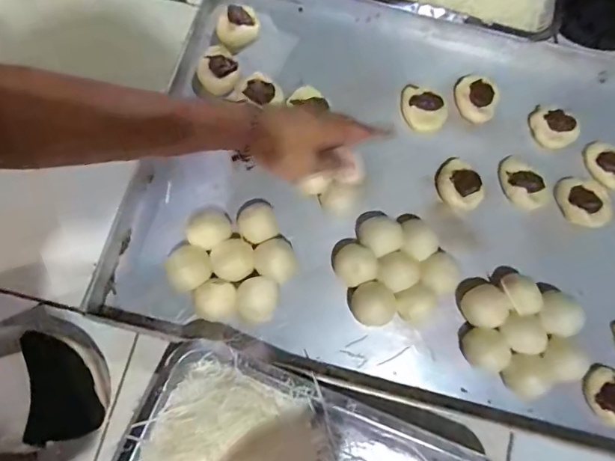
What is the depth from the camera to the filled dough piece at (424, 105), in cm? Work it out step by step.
Edge pixels: (422, 87), (422, 132)
True size across the view ≈ 5.4 cm
Size in the image = 132 − 87 = 45 px
Focal length ≈ 450 px
Depth = focal length × true size ÷ size in the image = 450 × 5.4 ÷ 45 = 54.0 cm
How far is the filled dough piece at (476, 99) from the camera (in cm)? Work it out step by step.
Edge pixels: (476, 75), (476, 124)
True size across the view ≈ 5.9 cm
Size in the image = 124 − 75 = 49 px
Depth = focal length × true size ÷ size in the image = 450 × 5.9 ÷ 49 = 54.2 cm
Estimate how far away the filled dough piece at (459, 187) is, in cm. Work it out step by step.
Edge pixels: (457, 157), (457, 209)
True size across the view ≈ 5.9 cm
Size in the image = 209 − 157 = 52 px
Depth = focal length × true size ÷ size in the image = 450 × 5.9 ÷ 52 = 51.1 cm
